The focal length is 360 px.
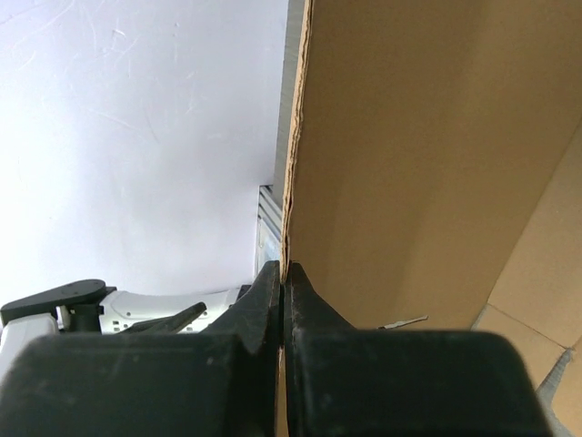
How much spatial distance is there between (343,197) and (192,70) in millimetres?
542

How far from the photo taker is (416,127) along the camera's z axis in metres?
0.18

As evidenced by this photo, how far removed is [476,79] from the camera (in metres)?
0.19

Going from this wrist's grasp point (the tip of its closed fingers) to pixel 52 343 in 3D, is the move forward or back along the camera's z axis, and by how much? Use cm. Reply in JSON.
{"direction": "back", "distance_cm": 11.5}

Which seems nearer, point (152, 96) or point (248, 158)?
point (152, 96)

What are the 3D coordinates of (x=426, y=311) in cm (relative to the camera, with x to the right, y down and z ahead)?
(10.7, 6.8, 27.1)

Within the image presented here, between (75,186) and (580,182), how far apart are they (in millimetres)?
708

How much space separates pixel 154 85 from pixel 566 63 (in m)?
0.57

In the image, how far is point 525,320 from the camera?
0.910 feet

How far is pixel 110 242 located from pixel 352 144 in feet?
2.24

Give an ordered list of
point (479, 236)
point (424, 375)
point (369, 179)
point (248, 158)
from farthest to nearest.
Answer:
point (248, 158)
point (479, 236)
point (369, 179)
point (424, 375)

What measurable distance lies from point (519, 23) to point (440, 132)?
6.9 centimetres

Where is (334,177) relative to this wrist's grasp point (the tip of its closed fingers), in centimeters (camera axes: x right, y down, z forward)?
(2.4, -3.9, 1.6)

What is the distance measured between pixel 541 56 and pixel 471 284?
0.17 metres

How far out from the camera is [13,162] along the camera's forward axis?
1.923 feet

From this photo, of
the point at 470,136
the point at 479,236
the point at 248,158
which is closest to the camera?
the point at 470,136

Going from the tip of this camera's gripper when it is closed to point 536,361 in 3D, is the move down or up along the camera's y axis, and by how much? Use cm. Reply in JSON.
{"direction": "down", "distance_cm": 9.0}

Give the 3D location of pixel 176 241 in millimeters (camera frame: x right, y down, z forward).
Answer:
(-240, 42, 783)

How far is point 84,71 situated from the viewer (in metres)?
0.56

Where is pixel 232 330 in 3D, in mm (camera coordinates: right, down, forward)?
(-12, 23, 77)

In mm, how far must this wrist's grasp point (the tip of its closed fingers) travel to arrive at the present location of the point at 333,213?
43

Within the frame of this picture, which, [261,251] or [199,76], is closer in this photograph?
[199,76]

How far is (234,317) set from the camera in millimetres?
86

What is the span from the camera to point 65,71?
1.797ft

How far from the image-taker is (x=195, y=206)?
759mm

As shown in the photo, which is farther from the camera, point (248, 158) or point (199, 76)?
point (248, 158)

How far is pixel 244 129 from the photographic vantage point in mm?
710
